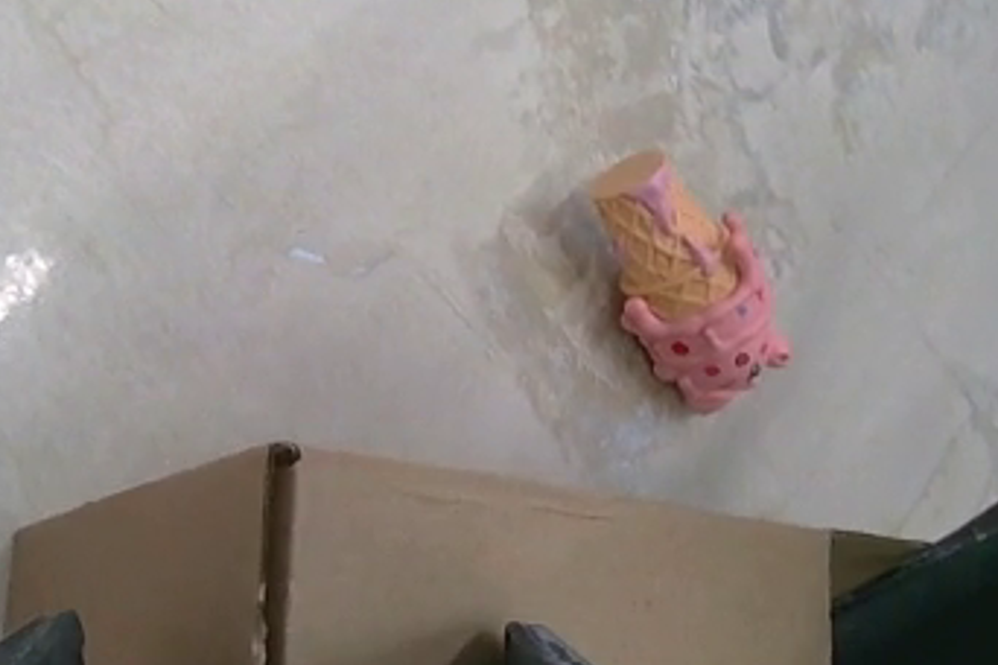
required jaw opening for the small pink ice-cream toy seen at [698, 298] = 3.6 cm.
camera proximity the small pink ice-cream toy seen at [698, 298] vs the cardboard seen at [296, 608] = The cardboard.
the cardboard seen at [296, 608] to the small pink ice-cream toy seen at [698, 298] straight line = 19.7 cm.
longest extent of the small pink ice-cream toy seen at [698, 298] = 7.0 cm.
